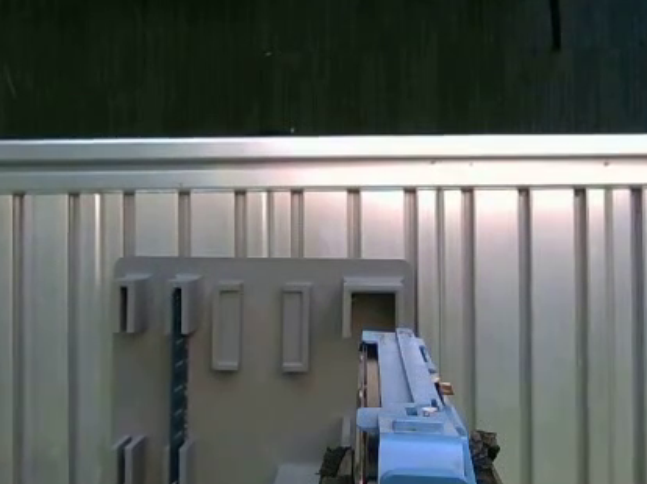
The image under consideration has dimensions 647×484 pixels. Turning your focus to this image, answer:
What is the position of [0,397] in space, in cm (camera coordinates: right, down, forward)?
(-22.6, 10.9, 45.3)

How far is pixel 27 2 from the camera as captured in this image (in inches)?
50.51

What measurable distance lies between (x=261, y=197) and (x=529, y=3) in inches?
39.85

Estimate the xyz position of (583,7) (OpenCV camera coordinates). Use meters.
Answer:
(0.535, -0.484, 1.211)

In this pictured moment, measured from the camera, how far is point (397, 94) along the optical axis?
1.231 m

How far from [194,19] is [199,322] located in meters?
0.987

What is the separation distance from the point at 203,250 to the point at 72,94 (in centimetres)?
99.0

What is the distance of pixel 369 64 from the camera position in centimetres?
123.3

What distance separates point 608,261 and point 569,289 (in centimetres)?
3.4

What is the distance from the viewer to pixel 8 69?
1.290 m

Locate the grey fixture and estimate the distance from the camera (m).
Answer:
(261, 427), 0.430 m

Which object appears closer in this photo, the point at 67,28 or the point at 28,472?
the point at 28,472

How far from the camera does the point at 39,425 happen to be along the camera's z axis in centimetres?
45.1

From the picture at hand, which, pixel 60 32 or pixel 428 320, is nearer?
pixel 428 320

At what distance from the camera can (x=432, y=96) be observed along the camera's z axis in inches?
48.28

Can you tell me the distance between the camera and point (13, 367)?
17.77 inches

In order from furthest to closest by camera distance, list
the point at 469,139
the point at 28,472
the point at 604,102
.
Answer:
1. the point at 604,102
2. the point at 28,472
3. the point at 469,139

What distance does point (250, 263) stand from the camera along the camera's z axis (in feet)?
1.409
